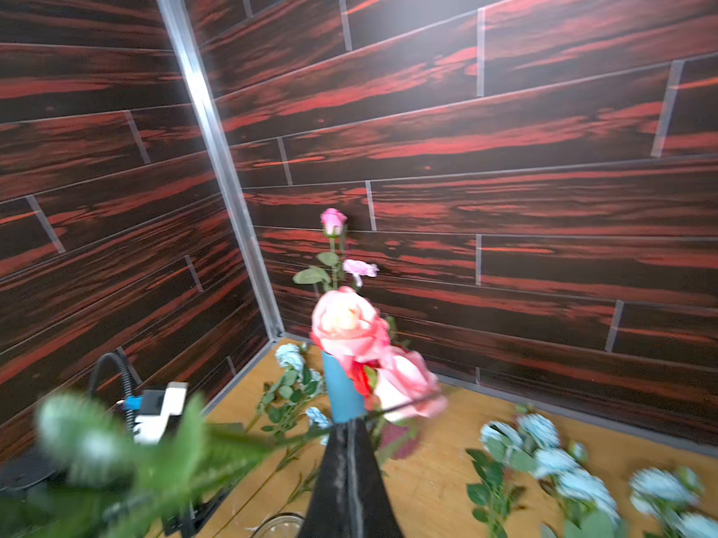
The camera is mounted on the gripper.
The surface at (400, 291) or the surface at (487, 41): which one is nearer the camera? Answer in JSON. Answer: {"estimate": "surface at (487, 41)"}
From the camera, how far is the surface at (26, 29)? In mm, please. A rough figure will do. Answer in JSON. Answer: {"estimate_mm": 493}
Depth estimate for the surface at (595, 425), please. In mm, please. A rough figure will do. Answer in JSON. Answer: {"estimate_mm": 641}
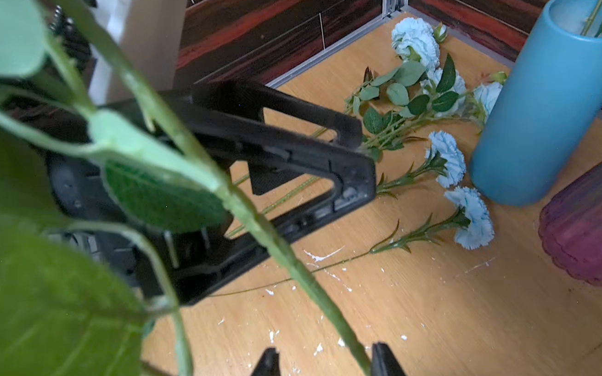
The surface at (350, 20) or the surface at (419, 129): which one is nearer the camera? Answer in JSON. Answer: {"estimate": "surface at (419, 129)"}
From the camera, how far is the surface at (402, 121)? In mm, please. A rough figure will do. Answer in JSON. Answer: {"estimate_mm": 478}
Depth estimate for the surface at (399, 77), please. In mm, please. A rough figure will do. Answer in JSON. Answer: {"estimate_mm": 498}
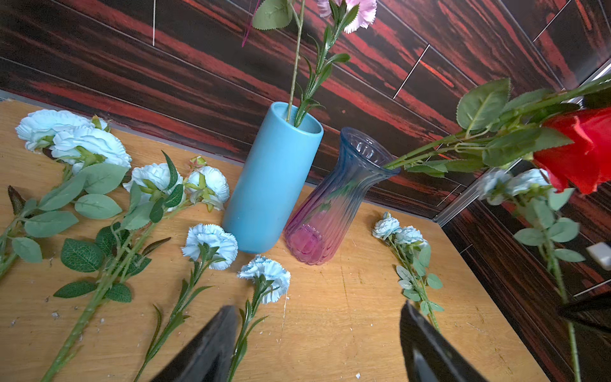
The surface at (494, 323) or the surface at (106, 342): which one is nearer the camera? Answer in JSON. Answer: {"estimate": "surface at (106, 342)"}
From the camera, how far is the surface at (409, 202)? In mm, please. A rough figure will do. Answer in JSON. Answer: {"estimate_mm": 738}
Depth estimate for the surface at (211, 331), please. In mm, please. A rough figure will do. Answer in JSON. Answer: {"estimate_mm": 75}
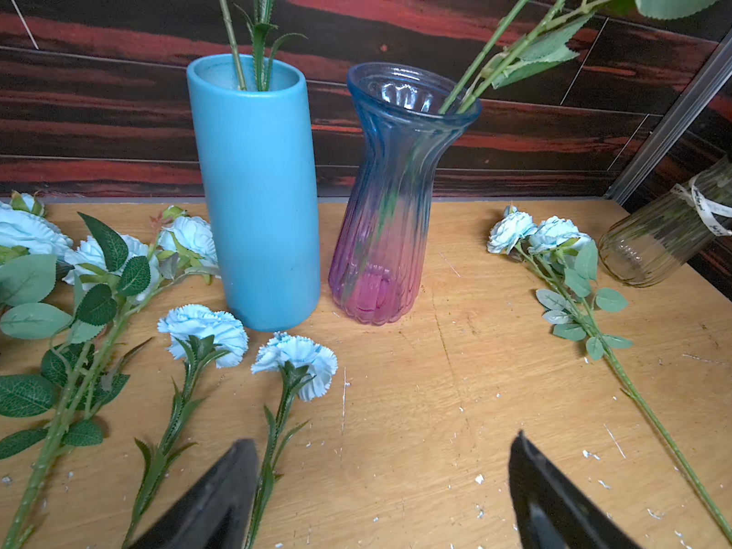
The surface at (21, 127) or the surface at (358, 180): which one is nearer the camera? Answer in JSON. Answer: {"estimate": "surface at (358, 180)"}
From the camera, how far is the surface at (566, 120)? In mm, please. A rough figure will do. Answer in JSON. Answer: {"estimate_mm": 513}
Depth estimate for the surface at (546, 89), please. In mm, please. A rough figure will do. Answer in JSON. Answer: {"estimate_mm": 463}
